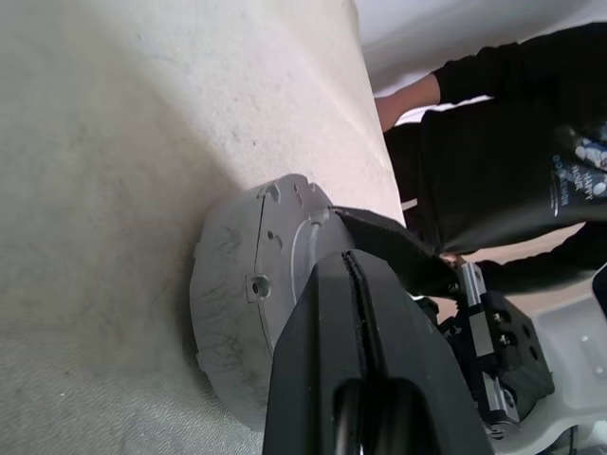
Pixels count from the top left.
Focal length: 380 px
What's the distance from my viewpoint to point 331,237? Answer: Roughly 14.1 centimetres.
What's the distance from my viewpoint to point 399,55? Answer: Roughly 82.8 centimetres.
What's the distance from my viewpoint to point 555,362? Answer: Roughly 15.4 centimetres.
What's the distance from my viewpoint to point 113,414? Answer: Roughly 8.9 centimetres.
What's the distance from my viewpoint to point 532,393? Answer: Roughly 14.8 centimetres.
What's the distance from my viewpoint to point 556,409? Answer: Roughly 14.9 centimetres.
